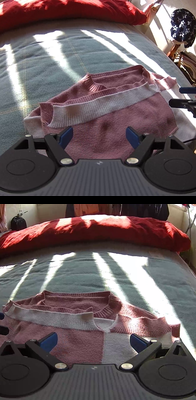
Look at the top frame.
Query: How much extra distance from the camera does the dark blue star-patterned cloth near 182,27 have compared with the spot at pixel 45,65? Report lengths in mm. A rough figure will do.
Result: 357 mm.
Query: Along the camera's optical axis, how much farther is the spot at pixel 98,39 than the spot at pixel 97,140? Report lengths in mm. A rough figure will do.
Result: 230 mm.
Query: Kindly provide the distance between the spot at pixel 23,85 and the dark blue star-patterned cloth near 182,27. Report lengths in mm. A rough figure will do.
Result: 1173 mm.
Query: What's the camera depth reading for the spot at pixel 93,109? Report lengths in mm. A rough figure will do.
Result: 211 mm.
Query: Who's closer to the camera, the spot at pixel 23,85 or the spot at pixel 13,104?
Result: The spot at pixel 13,104.
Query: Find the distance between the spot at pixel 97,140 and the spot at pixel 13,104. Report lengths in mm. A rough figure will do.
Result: 189 mm.
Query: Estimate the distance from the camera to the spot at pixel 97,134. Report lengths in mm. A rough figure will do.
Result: 191 mm.
